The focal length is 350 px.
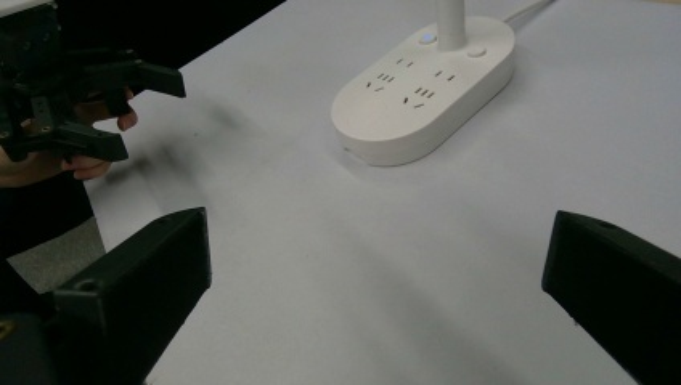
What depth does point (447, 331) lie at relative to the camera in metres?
0.19

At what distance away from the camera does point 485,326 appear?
0.19 meters

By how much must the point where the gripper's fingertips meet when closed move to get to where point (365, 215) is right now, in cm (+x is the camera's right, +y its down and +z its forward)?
(1.0, 1.1, 14.5)

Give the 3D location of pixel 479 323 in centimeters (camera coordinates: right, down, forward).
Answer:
(7.6, 7.2, 19.1)

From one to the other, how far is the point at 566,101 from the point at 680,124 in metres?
0.07

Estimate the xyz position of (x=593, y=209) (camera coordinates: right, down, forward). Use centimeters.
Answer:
(15.2, 1.0, 20.8)

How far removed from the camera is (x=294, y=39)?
18.47 inches

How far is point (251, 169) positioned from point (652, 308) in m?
0.30

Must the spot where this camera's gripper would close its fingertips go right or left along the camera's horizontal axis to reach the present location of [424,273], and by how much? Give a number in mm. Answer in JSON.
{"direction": "right", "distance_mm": 44}

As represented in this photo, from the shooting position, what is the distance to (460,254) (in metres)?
0.22

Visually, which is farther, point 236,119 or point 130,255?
point 236,119

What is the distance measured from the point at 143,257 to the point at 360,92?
0.26 metres

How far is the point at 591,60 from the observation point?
0.28 m

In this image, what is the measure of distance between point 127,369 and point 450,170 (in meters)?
0.23

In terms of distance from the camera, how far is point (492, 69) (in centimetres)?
26.9

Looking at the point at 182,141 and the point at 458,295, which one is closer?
the point at 458,295

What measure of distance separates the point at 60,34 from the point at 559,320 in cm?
41.8

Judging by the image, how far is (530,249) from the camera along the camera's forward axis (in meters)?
0.21

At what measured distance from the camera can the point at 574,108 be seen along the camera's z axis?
259 millimetres

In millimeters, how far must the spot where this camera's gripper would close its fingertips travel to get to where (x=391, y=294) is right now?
120

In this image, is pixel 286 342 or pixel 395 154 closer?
pixel 286 342

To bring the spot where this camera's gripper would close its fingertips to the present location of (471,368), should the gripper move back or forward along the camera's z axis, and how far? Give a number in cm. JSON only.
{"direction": "forward", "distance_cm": 6.6}

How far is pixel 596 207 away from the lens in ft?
0.69

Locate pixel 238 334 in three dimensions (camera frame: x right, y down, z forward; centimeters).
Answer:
(-6.7, 9.5, 23.1)

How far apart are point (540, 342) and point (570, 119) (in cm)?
16.6

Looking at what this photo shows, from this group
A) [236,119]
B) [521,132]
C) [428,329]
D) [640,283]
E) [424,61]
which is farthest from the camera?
[236,119]

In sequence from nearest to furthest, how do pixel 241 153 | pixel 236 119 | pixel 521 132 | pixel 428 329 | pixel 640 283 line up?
1. pixel 640 283
2. pixel 428 329
3. pixel 521 132
4. pixel 241 153
5. pixel 236 119
